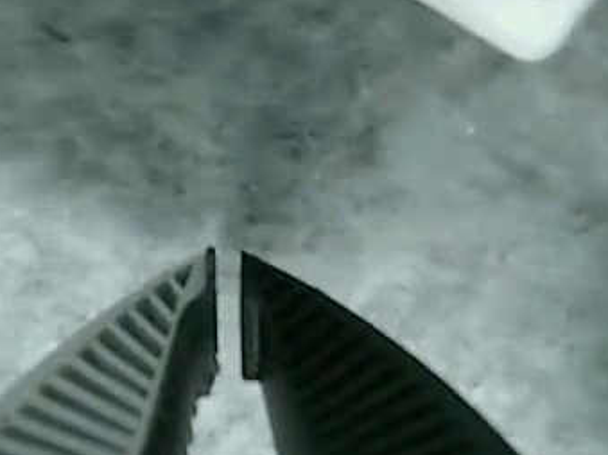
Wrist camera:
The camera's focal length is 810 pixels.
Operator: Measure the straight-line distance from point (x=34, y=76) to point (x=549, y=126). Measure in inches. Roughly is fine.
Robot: Around 3 inches
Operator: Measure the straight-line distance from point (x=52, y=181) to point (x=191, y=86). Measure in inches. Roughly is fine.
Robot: Around 1 inch
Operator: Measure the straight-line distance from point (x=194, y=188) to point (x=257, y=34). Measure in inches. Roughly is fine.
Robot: Around 1 inch
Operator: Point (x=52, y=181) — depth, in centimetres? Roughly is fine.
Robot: Around 12 centimetres
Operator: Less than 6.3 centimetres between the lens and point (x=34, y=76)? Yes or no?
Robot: No
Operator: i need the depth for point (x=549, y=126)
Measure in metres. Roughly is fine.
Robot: Around 0.12 metres
